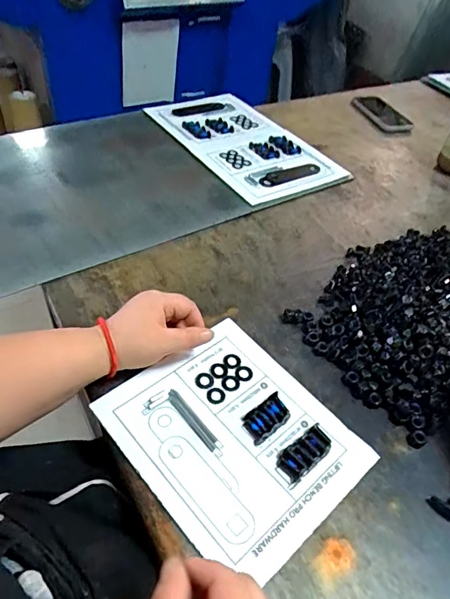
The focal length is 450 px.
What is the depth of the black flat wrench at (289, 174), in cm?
79.4
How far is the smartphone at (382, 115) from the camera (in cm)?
101.9
